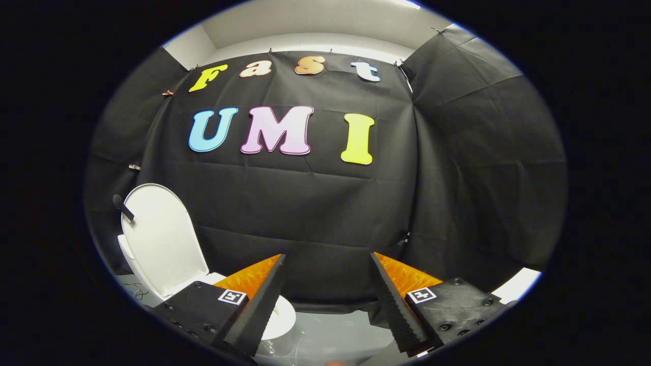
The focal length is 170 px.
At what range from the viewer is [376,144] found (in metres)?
0.77

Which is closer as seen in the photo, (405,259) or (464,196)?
(464,196)

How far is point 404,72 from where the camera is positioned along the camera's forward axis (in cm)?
84.2

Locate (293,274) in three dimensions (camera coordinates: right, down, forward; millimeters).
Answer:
(-173, 464, 689)

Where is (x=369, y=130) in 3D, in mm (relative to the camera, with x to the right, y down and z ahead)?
(200, -338, 771)

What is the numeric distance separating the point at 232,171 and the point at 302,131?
40.1 centimetres

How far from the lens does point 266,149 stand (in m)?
0.72

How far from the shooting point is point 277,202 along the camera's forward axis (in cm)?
70.5

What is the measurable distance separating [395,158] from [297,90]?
0.68m

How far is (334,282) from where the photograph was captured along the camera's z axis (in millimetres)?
708

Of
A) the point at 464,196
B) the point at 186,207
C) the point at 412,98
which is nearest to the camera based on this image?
the point at 464,196

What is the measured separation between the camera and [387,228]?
756mm

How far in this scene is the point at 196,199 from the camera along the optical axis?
665mm

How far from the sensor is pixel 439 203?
0.65 m

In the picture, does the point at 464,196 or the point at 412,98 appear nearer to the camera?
the point at 464,196

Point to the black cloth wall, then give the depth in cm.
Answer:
(325, 203), 72.6 cm

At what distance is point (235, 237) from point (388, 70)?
1518 mm

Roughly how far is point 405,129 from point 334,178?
19.91 inches
